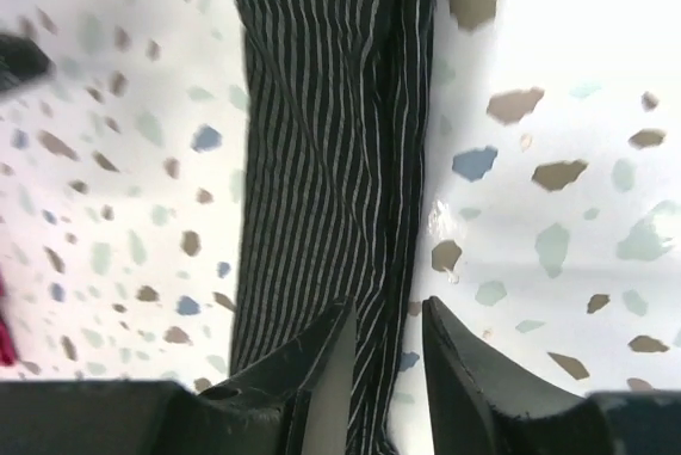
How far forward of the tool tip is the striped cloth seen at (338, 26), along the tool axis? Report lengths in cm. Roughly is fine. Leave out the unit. 9
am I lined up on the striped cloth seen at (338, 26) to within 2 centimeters no
